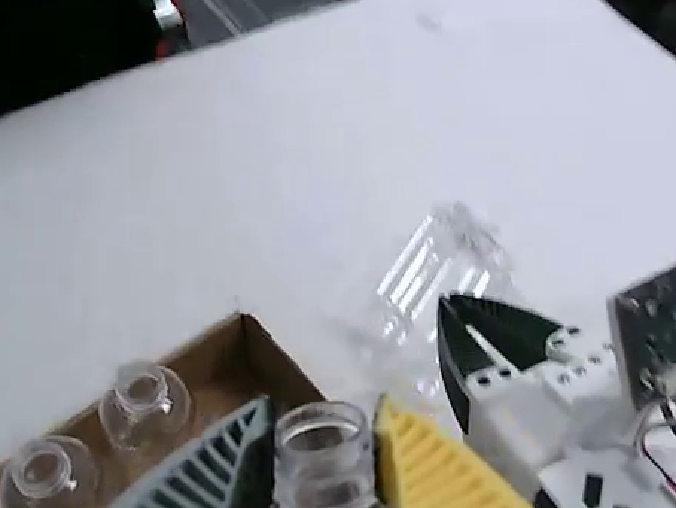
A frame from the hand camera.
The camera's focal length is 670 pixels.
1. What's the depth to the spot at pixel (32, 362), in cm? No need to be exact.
Approximately 43 cm.
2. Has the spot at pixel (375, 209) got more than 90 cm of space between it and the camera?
No.
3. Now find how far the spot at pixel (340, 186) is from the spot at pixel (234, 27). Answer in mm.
They're about 1215 mm apart.
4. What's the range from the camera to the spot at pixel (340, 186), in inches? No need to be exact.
Around 21 in.
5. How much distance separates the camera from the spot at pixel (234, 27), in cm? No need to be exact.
The spot at pixel (234, 27) sits about 161 cm away.
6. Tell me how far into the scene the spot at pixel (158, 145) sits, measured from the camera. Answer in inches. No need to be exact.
21 in or so.
